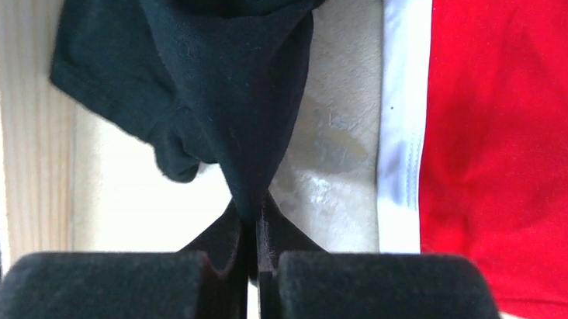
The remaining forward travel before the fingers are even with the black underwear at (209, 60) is 1.8 cm.
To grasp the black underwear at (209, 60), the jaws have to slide left.
